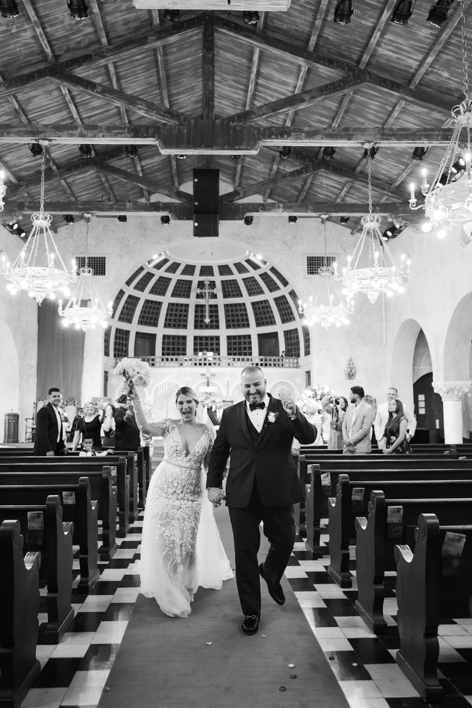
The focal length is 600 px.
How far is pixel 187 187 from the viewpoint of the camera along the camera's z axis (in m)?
21.6

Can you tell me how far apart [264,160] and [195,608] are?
15.7 meters

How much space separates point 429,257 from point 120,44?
987cm

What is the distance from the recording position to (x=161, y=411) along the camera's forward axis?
2356cm

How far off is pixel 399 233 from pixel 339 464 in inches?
554

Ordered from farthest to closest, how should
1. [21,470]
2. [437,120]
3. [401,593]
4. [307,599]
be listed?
1. [437,120]
2. [21,470]
3. [307,599]
4. [401,593]

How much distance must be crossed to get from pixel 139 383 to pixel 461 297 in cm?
1208

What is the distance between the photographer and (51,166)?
52.5ft

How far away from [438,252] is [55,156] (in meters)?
10.6

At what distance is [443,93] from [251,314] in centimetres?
1500

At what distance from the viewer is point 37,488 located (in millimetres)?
4953

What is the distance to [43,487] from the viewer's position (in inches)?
195

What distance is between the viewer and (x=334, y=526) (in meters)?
5.47

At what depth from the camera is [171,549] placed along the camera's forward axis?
4551mm

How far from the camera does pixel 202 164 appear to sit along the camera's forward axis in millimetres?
16609

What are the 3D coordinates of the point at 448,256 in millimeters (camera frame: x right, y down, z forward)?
(5533, -2543, 15539)

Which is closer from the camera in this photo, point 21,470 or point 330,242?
point 21,470

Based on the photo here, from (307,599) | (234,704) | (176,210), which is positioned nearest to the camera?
(234,704)

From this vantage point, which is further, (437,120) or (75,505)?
(437,120)

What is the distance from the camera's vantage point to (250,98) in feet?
48.2

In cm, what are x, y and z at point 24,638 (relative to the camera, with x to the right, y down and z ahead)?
(-114, 154, 322)

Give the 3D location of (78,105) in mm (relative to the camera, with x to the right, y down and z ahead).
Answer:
(-3603, -5680, 13617)

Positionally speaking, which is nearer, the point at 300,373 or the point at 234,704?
the point at 234,704
